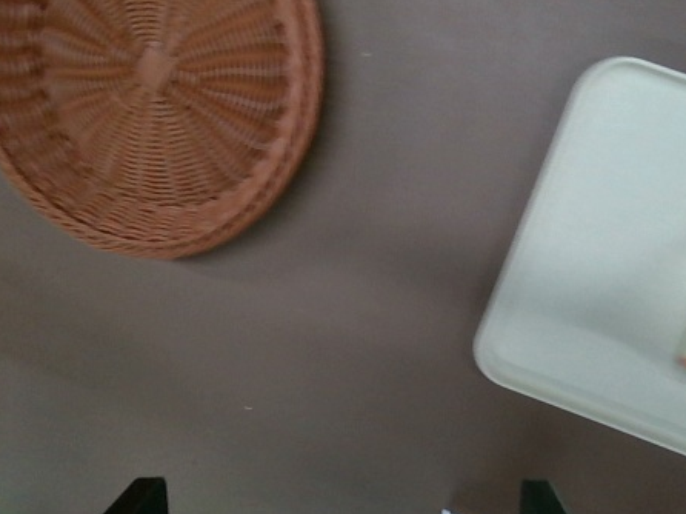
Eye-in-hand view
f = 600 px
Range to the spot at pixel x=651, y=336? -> 17.6 inches
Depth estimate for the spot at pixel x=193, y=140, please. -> 20.0 inches
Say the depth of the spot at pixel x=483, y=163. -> 18.0 inches
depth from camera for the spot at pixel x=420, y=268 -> 19.2 inches
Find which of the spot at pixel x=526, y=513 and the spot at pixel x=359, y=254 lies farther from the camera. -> The spot at pixel x=359, y=254
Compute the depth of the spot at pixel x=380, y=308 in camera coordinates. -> 19.9 inches
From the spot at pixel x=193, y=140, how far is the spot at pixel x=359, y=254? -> 6.5 inches
